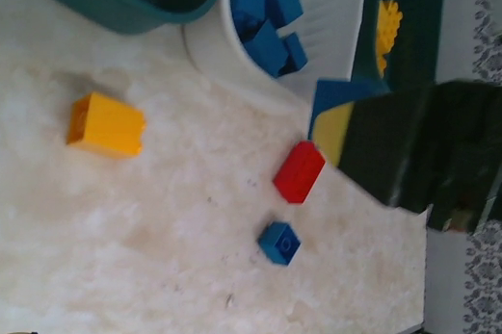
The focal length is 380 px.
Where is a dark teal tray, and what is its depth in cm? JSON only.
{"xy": [130, 8], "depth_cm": 22.1}
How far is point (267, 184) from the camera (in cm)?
38.4
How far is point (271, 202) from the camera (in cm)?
38.9
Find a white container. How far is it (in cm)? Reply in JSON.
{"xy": [328, 25], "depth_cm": 37.3}
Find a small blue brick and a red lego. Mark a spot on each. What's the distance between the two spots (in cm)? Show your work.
Small blue brick: pixel (278, 241), depth ~ 36.6 cm
Red lego: pixel (296, 178), depth ~ 38.1 cm
Difference in the image plane ~ 6.5 cm
Depth difference = 38.1 - 36.6 = 1.5 cm
Straight-line distance = sqrt(difference in the image plane**2 + depth difference**2) = sqrt(6.5**2 + 1.5**2) = 6.7 cm
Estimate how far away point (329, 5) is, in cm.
37.5
